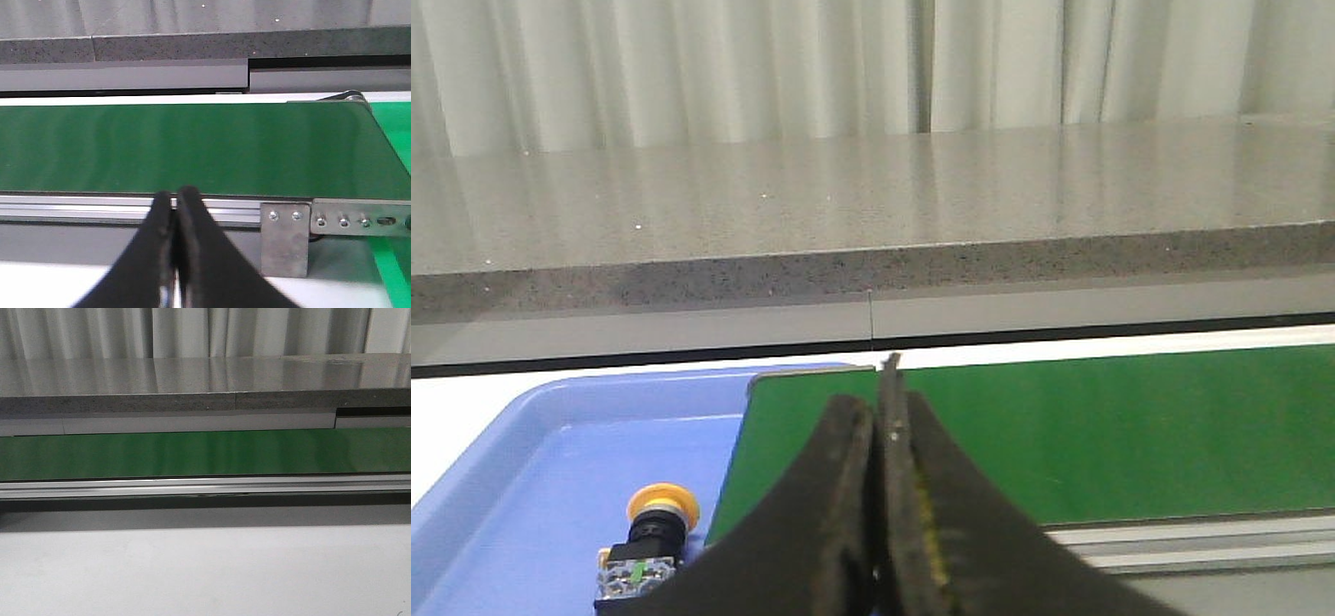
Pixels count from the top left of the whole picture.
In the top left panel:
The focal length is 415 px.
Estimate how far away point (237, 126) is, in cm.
36.8
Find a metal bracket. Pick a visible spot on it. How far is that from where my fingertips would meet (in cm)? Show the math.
Where the fingertips would meet: pixel (180, 221), depth ≈ 11.7 cm
Metal bracket: pixel (285, 240), depth ≈ 28.6 cm
Forward = object depth - fingertip depth = 28.6 - 11.7 = 16.9 cm
Right of the fingertips ≈ 7.3 cm
Down from the fingertips ≈ 5.9 cm
Distance = √(forward² + right² + down²) = √(16.9² + 7.3² + 5.9²) = 19.3 cm
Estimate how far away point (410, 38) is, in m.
0.49
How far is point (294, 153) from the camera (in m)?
0.32
